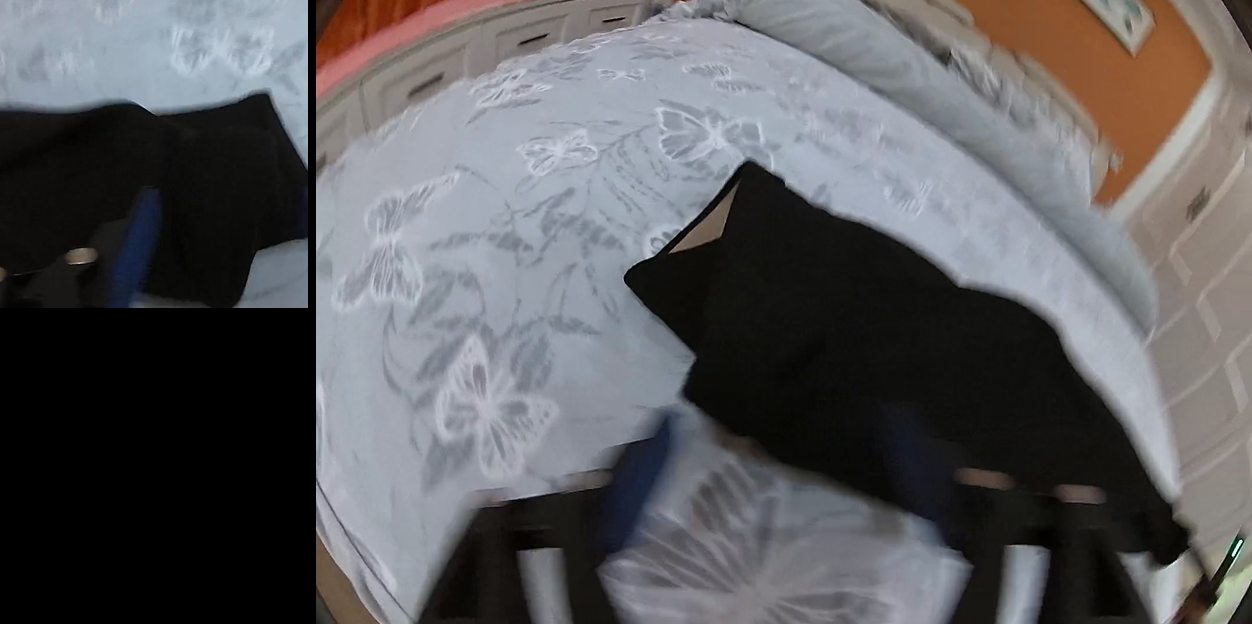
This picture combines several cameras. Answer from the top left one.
Prompt: what is distance of the spot at (x=103, y=2) to the camera
(in cm) Just the number.
Response: 42.7

Prompt: what is distance of the spot at (x=239, y=58) to the camera
(in cm) Just the number.
Response: 28.9

Prompt: what is distance of the spot at (x=212, y=65) to the camera
(in cm) Just the number.
Response: 29.0

Prompt: what is distance of the spot at (x=151, y=284) to the camera
(in cm) Just the number.
Response: 16.9

Prompt: what is distance of the spot at (x=101, y=99) to the camera
(in cm) Just the number.
Response: 28.9

Prompt: what is distance of the spot at (x=62, y=277) to the camera
(in cm) Just the number.
Response: 7.7

Prompt: Give me the depth of the spot at (x=14, y=89). (in cm) Just the number.
Response: 32.9

